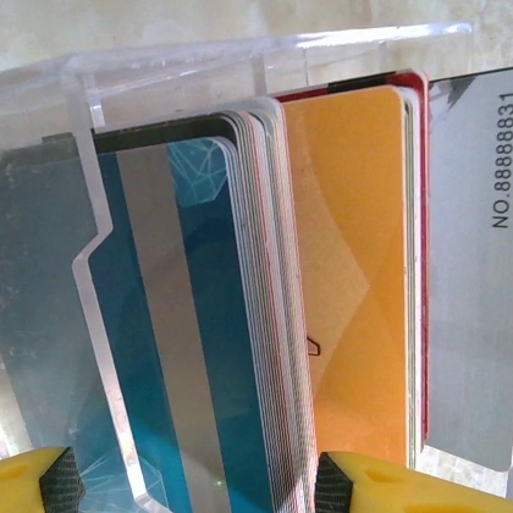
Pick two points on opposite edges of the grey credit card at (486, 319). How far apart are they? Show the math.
Actual size ≈ 9.1 cm
Opposite edges: (485, 465), (488, 72)
Size in the image = sqrt((488 - 485)^2 + (465 - 72)^2) = 393 px
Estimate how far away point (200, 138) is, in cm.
6.9
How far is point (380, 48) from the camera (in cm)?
21.0
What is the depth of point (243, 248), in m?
0.073
